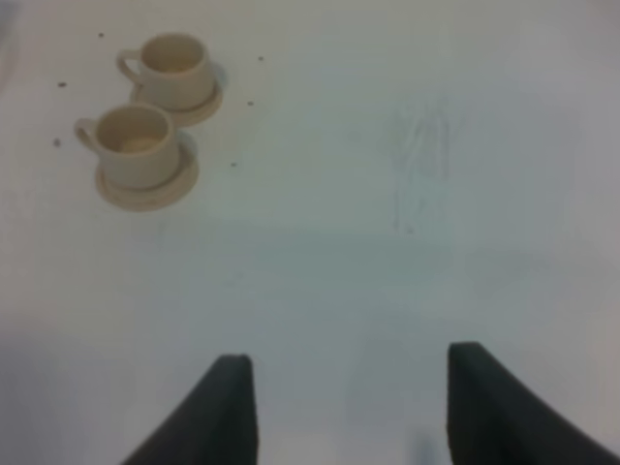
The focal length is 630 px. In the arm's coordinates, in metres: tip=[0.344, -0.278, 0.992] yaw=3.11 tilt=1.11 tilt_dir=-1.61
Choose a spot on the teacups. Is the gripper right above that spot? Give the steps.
Teacups: at (135, 145)
Where the gripper would land: below the picture
Error right in the picture ≈ -0.124 m
Error up in the picture ≈ 0.293 m
Picture right, in the arm's axes = (cos(yaw), sin(yaw)) = (cos(3.11), sin(3.11)) = (-1.000, 0.032)
Picture up, in the arm's axes = (-sin(yaw), cos(yaw)) = (-0.032, -1.000)
Move = error right * picture right + error up * picture up = -0.124 * (-1.000, 0.032) + 0.293 * (-0.032, -1.000) = (0.115, -0.297) m
Goal = tip + move = (0.344, -0.278) + (0.115, -0.297) = (0.459, -0.575) m
Length of the move = sqrt(0.115^2 + (-0.297)^2) = 0.318 m
Lined up (within 0.02 m)? 0.318 >= 0.02, so no
